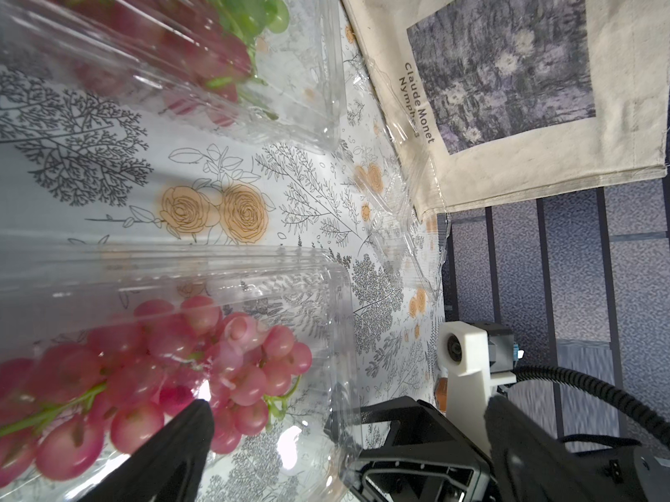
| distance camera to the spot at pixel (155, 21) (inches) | 4.6 |
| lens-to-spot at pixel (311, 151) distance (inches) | 10.5 |
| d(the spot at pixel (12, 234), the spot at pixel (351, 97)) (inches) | 12.3 |
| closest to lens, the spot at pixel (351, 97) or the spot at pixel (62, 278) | spot at pixel (62, 278) |
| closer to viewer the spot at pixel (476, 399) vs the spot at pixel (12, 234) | spot at pixel (12, 234) |
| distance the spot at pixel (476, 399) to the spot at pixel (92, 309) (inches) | 8.8 |
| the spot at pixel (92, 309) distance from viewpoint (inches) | 5.2 |
